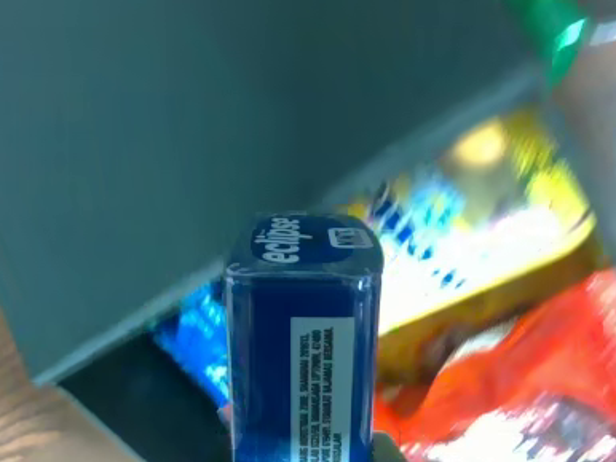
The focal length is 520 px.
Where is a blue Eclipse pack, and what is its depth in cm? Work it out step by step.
Position in the image: (305, 262)
Edge pixels: (232, 393), (372, 393)
Span in the image = 372 - 232 = 140 px
Real span: about 1.8 cm
Depth = focal length * real span / span in the image = 520 * 1.8 / 140 = 6.7 cm
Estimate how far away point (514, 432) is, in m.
0.179
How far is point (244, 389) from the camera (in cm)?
6.8
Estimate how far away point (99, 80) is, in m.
0.162
